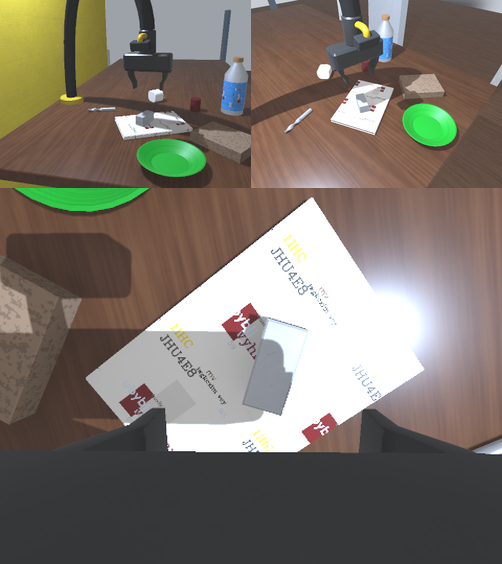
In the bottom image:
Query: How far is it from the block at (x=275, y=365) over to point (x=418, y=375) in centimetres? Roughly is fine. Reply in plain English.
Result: My estimate is 11 centimeters.
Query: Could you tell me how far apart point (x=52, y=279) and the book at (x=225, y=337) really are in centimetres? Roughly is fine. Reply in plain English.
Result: Roughly 13 centimeters in a straight line.
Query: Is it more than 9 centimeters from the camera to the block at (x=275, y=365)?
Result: yes
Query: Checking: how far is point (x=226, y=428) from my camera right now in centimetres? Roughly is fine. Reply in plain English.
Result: It's 23 centimeters away.
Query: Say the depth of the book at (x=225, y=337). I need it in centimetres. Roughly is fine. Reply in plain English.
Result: Roughly 22 centimeters.
